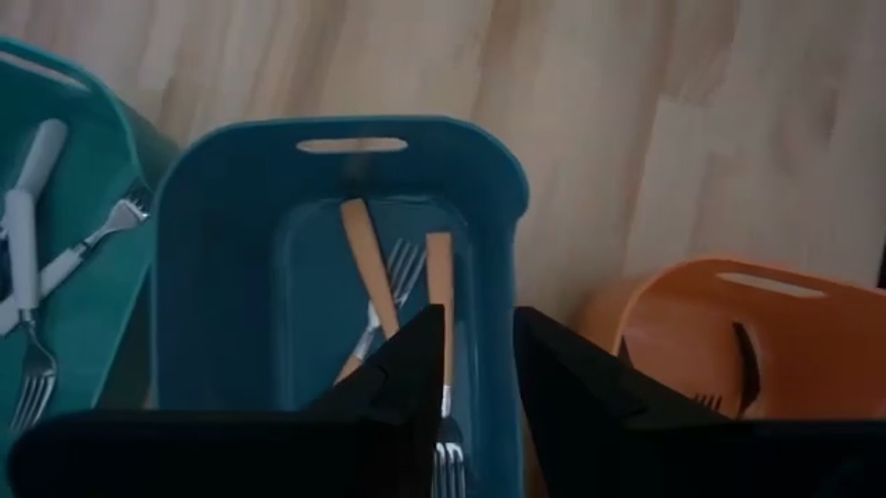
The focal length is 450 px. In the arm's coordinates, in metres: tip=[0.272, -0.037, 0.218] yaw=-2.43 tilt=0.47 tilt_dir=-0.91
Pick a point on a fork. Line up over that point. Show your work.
Fork: at (404, 263)
Going straight down, the gripper lands at: (453, 316)
Gap right in the picture ~ -0.036 m
Gap up in the picture ~ 0.039 m
Picture right, in the arm's axes = (cos(yaw), sin(yaw)) = (cos(-2.43), sin(-2.43)) = (-0.757, -0.653)
Picture up, in the arm's axes = (-sin(yaw), cos(yaw)) = (0.653, -0.757)
Move = gap right * picture right + gap up * picture up = -0.036 * (-0.757, -0.653) + 0.039 * (0.653, -0.757) = (0.053, -0.006) m
Target = tip + move = (0.272, -0.037) + (0.053, -0.006) = (0.325, -0.043) m
Distance to move = sqrt(0.053**2 + (-0.006)**2) = 0.053 m
Lined up to begin with (within 0.02 m)? 0.053 >= 0.02, so no
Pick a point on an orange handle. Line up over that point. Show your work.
Orange handle: at (440, 291)
Going straight down, the gripper lands at: (453, 316)
Gap right in the picture ~ -0.009 m
Gap up in the picture ~ 0.018 m
Picture right, in the arm's axes = (cos(yaw), sin(yaw)) = (cos(-2.43), sin(-2.43)) = (-0.757, -0.653)
Picture up, in the arm's axes = (-sin(yaw), cos(yaw)) = (0.653, -0.757)
Move = gap right * picture right + gap up * picture up = -0.009 * (-0.757, -0.653) + 0.018 * (0.653, -0.757) = (0.019, -0.008) m
Target = tip + move = (0.272, -0.037) + (0.019, -0.008) = (0.291, -0.045) m
Distance to move = sqrt(0.019**2 + (-0.008)**2) = 0.021 m
Lined up to begin with (within 0.02 m)? 0.021 >= 0.02, so no
